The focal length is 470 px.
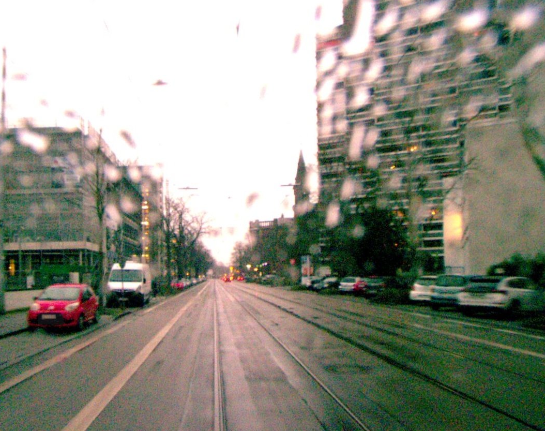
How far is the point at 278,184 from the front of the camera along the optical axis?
129 ft

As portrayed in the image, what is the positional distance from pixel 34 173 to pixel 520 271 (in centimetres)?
5328

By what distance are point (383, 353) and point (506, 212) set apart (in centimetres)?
2868

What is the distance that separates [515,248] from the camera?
34693mm

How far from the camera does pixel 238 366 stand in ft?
27.9

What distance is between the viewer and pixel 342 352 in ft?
33.1

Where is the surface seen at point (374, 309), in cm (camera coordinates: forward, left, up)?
(2314, -471, -459)

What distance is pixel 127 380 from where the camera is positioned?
7.22 meters

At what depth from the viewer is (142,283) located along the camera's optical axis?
2471 cm

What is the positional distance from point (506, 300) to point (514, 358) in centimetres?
745

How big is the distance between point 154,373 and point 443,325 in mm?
11098

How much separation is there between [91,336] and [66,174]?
4949cm

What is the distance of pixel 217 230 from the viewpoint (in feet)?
206

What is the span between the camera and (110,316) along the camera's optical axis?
18468 millimetres

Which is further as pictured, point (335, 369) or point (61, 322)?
point (61, 322)

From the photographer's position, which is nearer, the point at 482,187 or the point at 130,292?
the point at 130,292

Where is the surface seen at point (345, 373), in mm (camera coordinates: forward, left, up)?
(7960, -1174, -2694)

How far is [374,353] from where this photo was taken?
9.99 m

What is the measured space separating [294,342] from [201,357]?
2917 mm

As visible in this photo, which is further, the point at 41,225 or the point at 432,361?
the point at 41,225

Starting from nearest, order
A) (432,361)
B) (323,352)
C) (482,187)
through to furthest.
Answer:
(432,361)
(323,352)
(482,187)

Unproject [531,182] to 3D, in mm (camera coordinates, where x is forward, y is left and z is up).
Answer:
(34942, -16941, 1929)

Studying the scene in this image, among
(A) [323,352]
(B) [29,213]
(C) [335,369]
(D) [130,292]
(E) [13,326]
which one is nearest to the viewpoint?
(C) [335,369]
